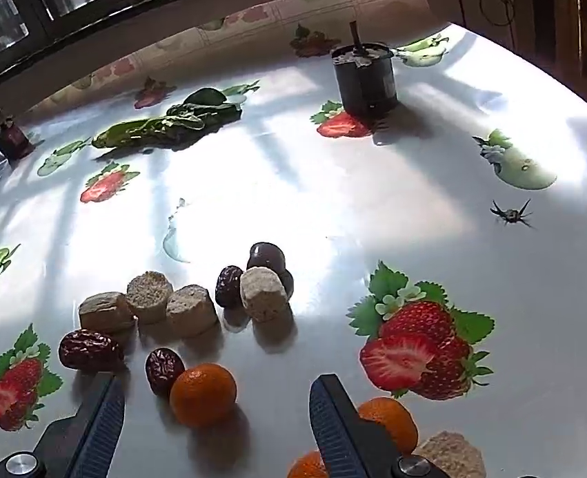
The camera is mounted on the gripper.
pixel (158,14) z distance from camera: 111.8 cm.
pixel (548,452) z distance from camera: 14.6 cm.
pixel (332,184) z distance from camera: 32.8 cm.
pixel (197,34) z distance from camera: 61.6 cm.
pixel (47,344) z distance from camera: 26.4 cm.
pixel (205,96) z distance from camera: 48.2 cm.
